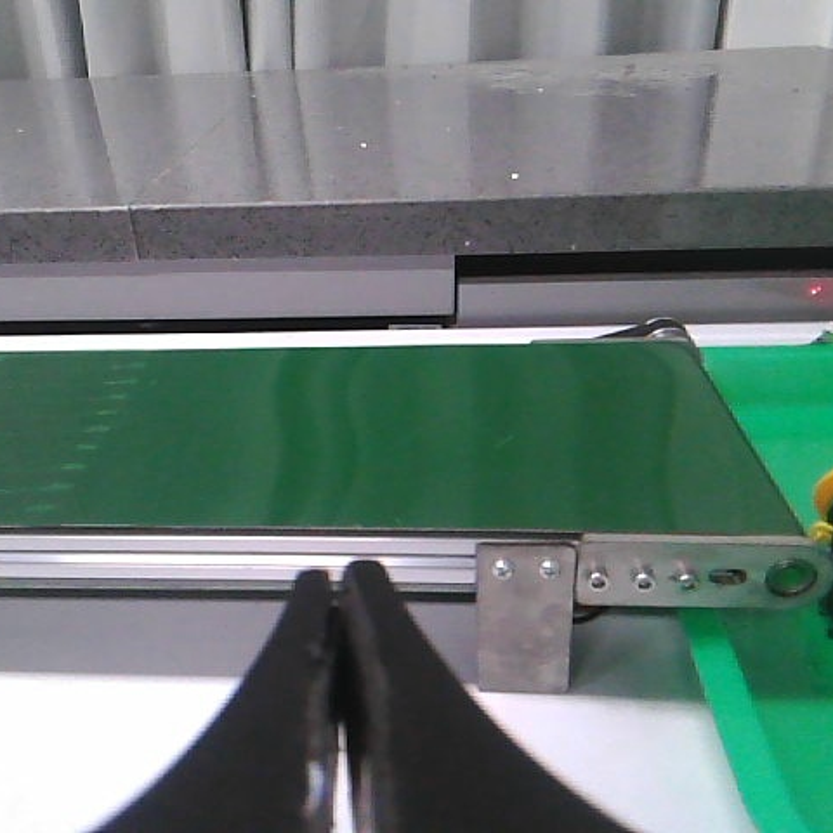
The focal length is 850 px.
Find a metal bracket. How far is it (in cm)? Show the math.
Position in the image: (530, 611)
Endpoints: (475, 617), (571, 619)
Span in pixels = sqrt((571 - 475)**2 + (619 - 617)**2) = 96 px
Real span ~ 3.3 cm
Depth = focal length * real span / span in pixels = 850 * 3.3 / 96 = 29.2 cm
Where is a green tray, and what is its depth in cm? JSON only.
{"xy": [799, 731], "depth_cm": 29.0}
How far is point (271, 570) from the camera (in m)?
0.308
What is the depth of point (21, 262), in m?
0.598
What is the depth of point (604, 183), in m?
0.553
